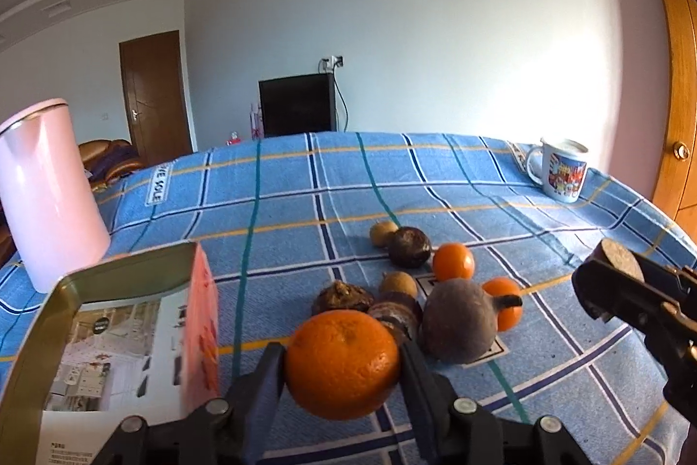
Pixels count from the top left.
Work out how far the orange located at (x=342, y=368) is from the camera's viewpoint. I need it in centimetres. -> roughly 10.0 centimetres
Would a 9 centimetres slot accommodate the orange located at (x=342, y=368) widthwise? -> yes
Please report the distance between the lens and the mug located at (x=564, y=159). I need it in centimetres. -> roughly 34.9 centimetres
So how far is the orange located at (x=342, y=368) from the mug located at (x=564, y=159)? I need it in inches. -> roughly 19.0 inches
